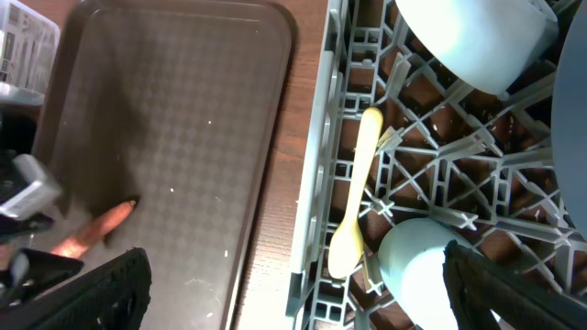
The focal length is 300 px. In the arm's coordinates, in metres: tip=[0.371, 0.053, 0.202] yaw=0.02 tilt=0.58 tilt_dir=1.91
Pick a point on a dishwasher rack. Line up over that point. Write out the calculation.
Dishwasher rack: at (359, 47)
Going straight down, the gripper lands at: (333, 223)
Gap right in the image ≈ 0.029 m
Gap up in the image ≈ 0.172 m
Image right, in the arm's axes = (cos(yaw), sin(yaw)) = (cos(0.02), sin(0.02)) = (1.000, 0.020)
Image up, in the arm's axes = (-sin(yaw), cos(yaw)) = (-0.020, 1.000)
Move = gap right × image right + gap up × image up = 0.029 × (1.000, 0.020) + 0.172 × (-0.020, 1.000) = (0.026, 0.173) m
Goal = tip + move = (0.371, 0.053) + (0.026, 0.173) = (0.397, 0.226) m
Distance to move = √(0.026² + 0.173²) = 0.175 m
Lined up to begin with (within 0.02 m)? 0.175 ≥ 0.02, so no
